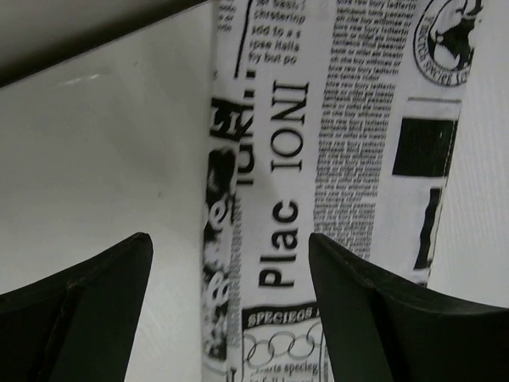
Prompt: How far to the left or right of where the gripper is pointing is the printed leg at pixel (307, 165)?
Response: Best guess: 0.040 m right.

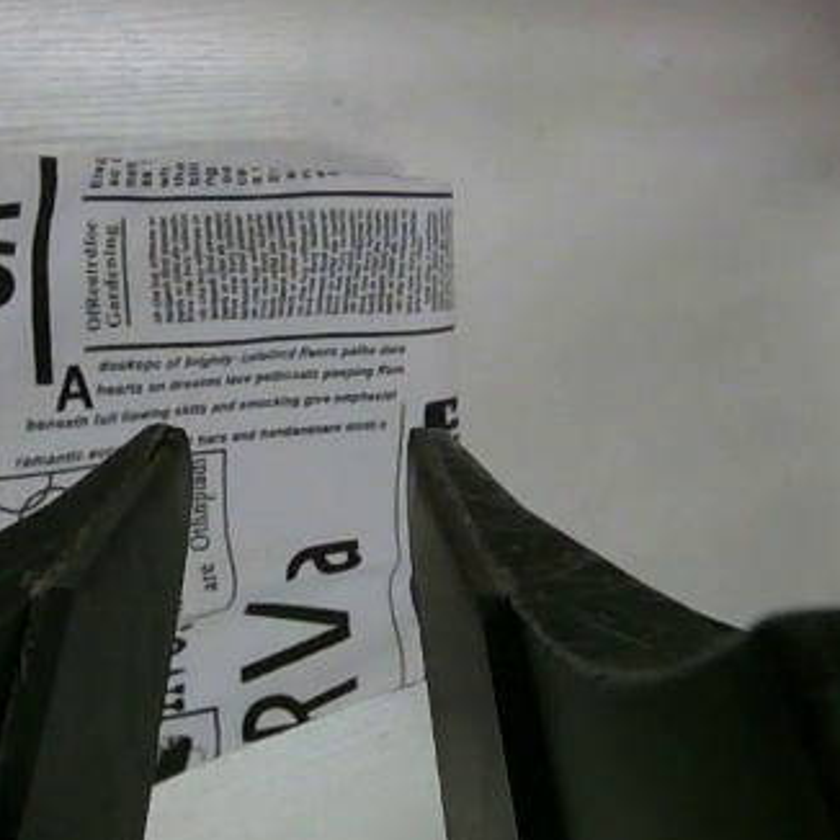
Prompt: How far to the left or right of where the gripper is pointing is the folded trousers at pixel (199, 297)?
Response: Best guess: 0.038 m left.

